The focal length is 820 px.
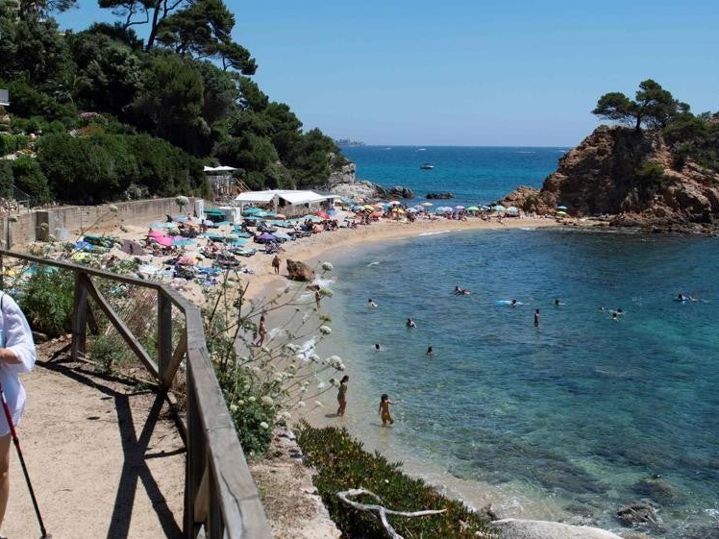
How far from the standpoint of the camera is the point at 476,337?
26.5 metres

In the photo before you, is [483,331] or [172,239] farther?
[172,239]

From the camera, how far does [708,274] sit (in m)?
42.1

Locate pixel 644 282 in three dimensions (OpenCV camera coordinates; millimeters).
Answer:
(13548, 646, 39313)

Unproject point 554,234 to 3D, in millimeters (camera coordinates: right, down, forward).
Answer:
(13846, -2460, 58686)

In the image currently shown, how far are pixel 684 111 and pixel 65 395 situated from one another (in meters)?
74.7

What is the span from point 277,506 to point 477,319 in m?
25.0

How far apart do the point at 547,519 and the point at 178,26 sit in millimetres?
63095

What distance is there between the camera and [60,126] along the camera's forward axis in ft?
155

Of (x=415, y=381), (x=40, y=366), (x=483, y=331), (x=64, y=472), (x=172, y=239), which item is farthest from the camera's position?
(x=172, y=239)

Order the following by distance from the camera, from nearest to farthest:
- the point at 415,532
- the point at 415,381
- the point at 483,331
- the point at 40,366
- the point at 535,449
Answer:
the point at 415,532 → the point at 40,366 → the point at 535,449 → the point at 415,381 → the point at 483,331

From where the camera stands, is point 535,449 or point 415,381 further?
point 415,381

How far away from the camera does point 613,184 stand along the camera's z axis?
70.5 meters

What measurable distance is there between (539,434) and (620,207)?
54.7m

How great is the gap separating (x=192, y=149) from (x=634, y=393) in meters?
45.6

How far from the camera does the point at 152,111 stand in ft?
188

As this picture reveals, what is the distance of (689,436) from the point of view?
18019 mm

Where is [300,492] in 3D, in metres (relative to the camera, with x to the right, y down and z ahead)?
(-0.38, 1.42, 5.18)

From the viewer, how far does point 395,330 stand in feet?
88.0

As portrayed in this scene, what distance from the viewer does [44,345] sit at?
8.36 meters

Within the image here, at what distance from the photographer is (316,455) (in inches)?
265

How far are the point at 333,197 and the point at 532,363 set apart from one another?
42607 millimetres

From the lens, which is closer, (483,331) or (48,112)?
(483,331)
